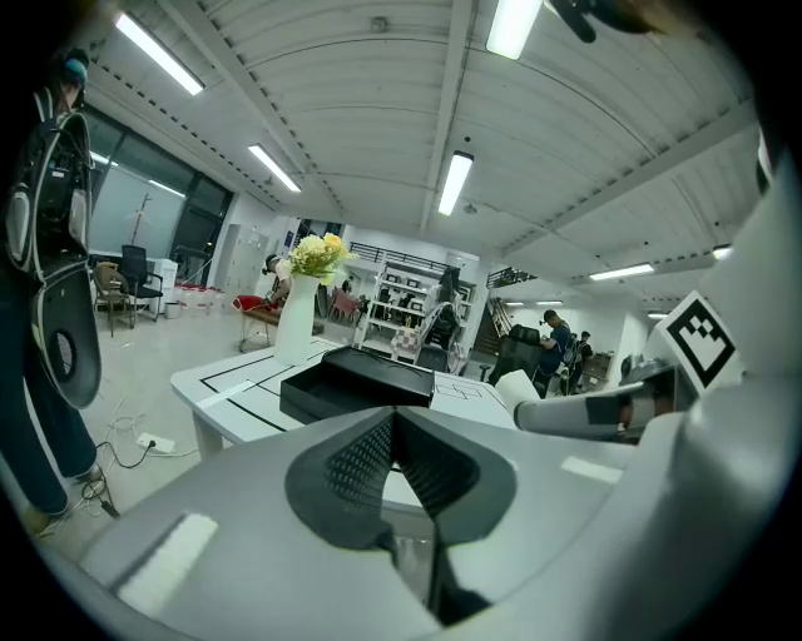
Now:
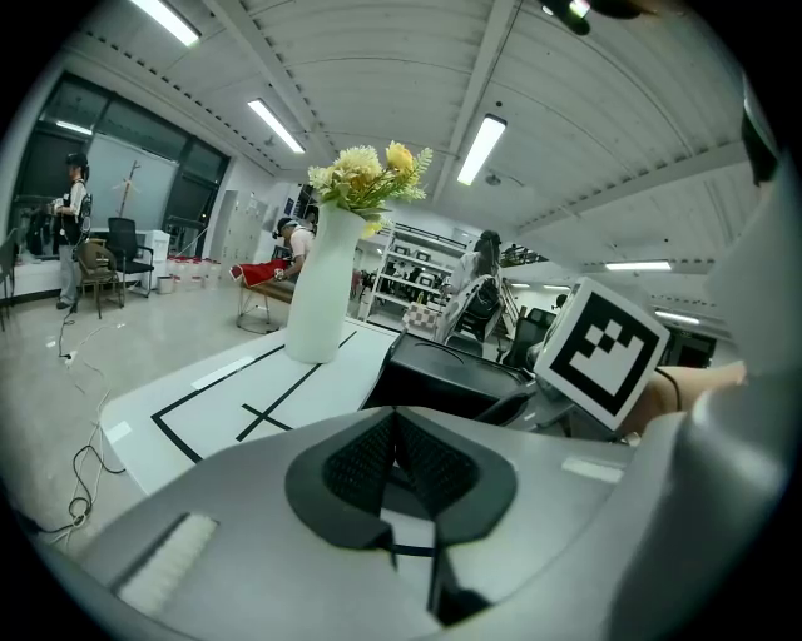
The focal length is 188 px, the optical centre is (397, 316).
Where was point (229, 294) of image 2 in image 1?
[233, 321]
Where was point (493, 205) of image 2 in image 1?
[475, 231]
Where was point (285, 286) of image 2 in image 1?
hidden
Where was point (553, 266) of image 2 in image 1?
[542, 282]
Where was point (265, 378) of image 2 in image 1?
[260, 369]
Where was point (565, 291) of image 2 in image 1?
[557, 305]
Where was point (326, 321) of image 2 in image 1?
[297, 339]
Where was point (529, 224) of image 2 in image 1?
[512, 245]
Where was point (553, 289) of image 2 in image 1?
[545, 305]
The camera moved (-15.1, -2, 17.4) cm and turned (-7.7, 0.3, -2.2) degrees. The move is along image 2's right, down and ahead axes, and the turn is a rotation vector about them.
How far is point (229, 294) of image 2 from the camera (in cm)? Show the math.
Match in image 1: (233, 321)
Lens distortion: too large to triangulate
Depth ~ 263.9 cm
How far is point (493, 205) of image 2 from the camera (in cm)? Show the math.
Match in image 1: (475, 231)
Lens distortion: too large to triangulate
Depth ~ 302.4 cm
